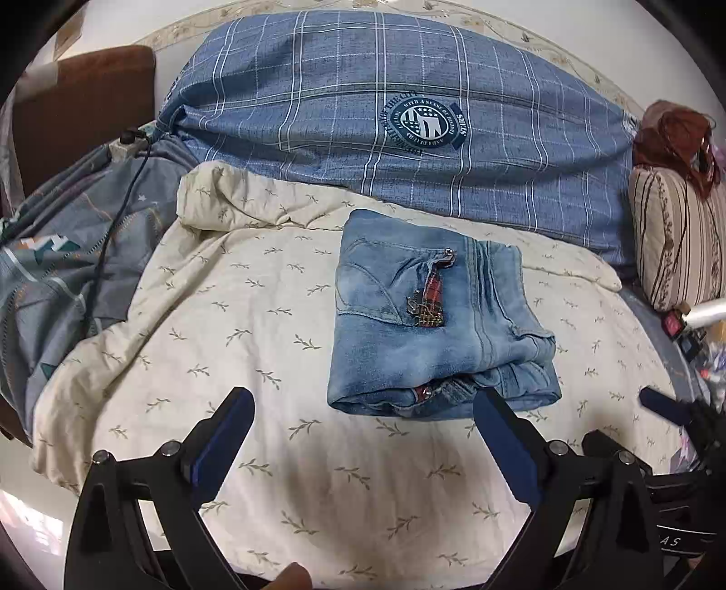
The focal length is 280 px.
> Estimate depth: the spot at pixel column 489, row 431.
Approximately 92 millimeters.
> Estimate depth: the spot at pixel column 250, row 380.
Approximately 216 millimeters.
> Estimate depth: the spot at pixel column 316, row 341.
Approximately 250 millimeters.
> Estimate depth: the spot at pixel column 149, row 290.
Approximately 257 millimeters.
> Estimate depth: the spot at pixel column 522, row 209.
Approximately 436 millimeters.
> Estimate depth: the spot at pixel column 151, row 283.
Approximately 262 millimeters.
